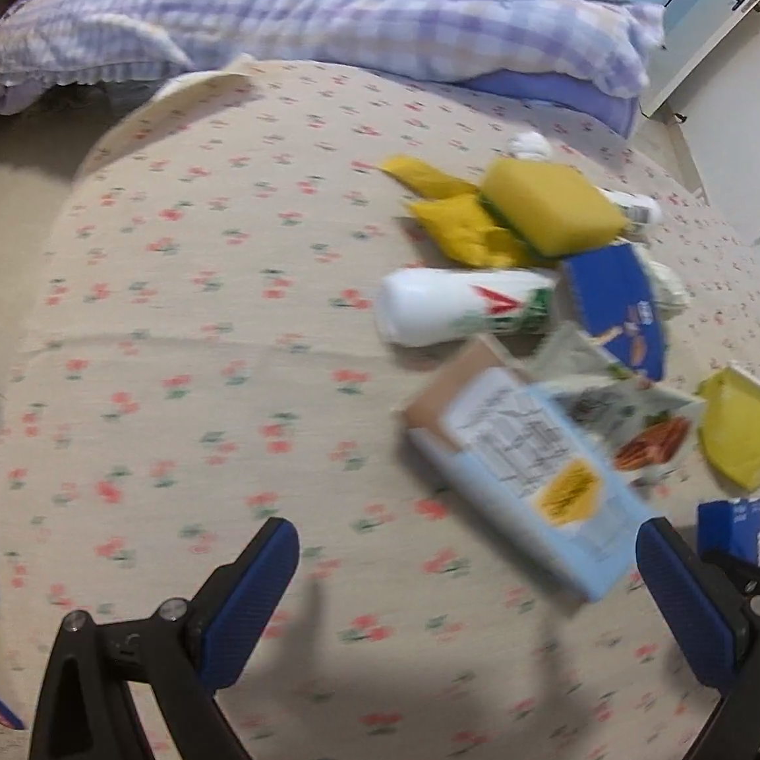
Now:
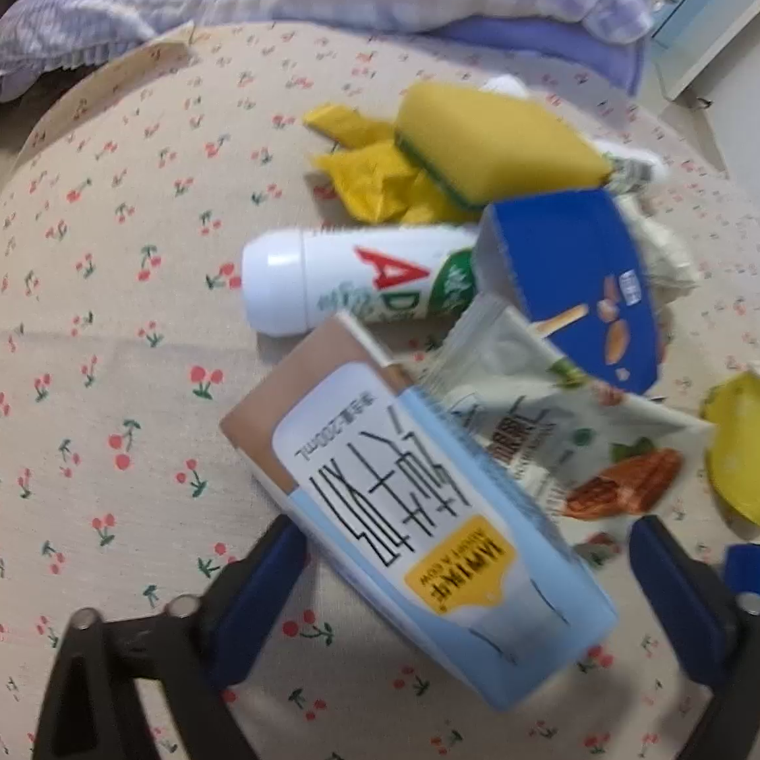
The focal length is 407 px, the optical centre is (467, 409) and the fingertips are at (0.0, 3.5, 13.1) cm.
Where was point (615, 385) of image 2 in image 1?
[646, 377]
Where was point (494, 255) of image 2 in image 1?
[565, 293]
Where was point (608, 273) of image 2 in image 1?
[631, 302]
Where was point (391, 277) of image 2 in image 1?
[497, 307]
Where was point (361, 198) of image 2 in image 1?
[463, 247]
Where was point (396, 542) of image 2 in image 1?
[527, 481]
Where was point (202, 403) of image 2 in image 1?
[351, 397]
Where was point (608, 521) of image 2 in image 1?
[642, 469]
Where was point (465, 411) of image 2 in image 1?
[549, 399]
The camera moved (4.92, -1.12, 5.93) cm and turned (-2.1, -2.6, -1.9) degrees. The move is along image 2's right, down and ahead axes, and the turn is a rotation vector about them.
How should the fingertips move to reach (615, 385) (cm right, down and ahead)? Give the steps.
Same point in image 1: (646, 377)
Lens distortion: too large to triangulate
Estimated depth ≈ 15.0 cm
Right of the camera ≈ 5.7 cm
Down from the camera ≈ -0.9 cm
Offset = (right, down, depth) − fingertips = (5.7, -0.9, 15.0) − (0.0, 3.5, 13.1) = (5.7, -4.4, 1.9) cm
Would closing now pinch that exact spot? no
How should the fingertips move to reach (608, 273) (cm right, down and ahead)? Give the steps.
Same point in image 1: (631, 302)
Lens distortion: too large to triangulate
Estimated depth ≈ 14.3 cm
Right of the camera ≈ 5.4 cm
Down from the camera ≈ -5.2 cm
Offset = (right, down, depth) − fingertips = (5.4, -5.2, 14.3) − (0.0, 3.5, 13.1) = (5.4, -8.7, 1.2) cm
Would closing now pinch that exact spot? no
